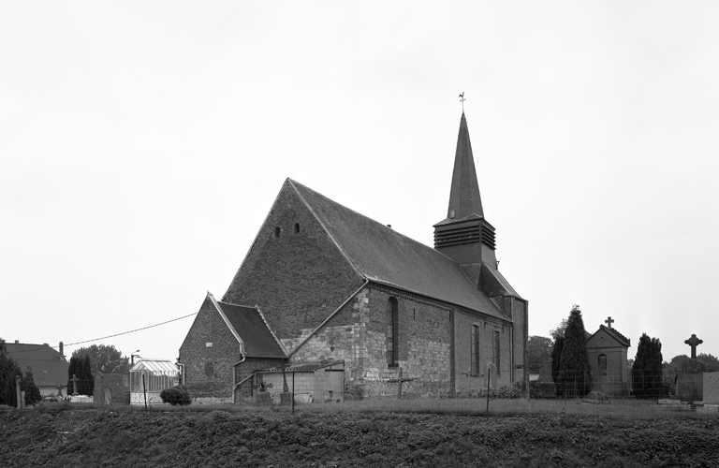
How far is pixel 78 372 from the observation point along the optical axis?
45938 millimetres

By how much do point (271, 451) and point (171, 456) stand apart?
2.81 m

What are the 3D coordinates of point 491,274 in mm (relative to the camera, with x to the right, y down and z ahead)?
(8407, 2603, 42281)

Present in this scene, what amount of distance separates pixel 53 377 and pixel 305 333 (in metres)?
47.5

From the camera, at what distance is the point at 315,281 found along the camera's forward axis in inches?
1062

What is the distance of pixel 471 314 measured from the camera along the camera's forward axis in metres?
35.3

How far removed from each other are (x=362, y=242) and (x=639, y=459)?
706 inches

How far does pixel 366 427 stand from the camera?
16.4 m

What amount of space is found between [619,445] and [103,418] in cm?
1474

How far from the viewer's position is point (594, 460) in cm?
1379

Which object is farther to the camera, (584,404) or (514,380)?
(514,380)

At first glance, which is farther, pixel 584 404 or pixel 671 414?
pixel 584 404

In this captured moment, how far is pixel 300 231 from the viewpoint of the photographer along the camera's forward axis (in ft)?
91.6

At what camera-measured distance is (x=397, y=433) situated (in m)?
15.8

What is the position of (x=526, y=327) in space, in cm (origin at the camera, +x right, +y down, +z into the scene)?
(1123, 626, 4444)

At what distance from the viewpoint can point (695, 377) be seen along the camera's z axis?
2172 centimetres

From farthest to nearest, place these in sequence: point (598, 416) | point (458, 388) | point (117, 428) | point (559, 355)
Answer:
point (559, 355), point (458, 388), point (117, 428), point (598, 416)

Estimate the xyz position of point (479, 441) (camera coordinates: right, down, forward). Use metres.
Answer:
(2.72, 4.69, 14.96)

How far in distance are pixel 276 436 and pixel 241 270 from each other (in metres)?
13.1

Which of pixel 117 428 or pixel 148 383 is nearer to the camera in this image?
pixel 117 428

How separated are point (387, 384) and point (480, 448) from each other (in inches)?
468

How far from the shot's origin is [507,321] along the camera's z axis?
135 ft

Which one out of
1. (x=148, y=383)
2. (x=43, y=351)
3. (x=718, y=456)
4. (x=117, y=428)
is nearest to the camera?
(x=718, y=456)
